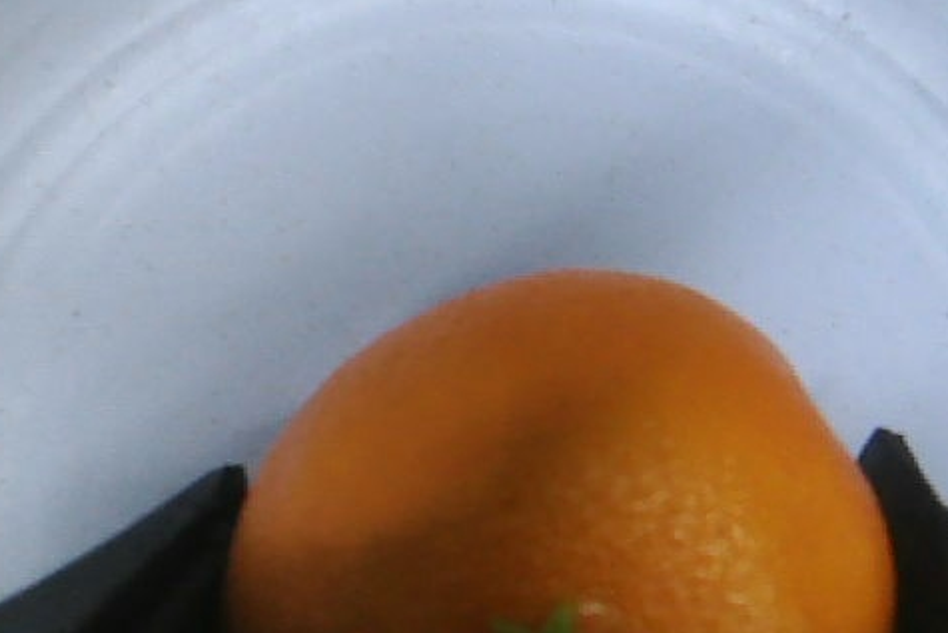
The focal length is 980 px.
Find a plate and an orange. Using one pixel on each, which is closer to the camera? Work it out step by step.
Plate: pixel (248, 128), depth ≈ 16.2 cm
Orange: pixel (563, 570), depth ≈ 8.1 cm
Comparison: 8.1 < 16.2
Answer: orange
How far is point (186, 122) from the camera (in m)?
0.159
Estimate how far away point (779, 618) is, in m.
0.083
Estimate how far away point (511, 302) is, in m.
0.101
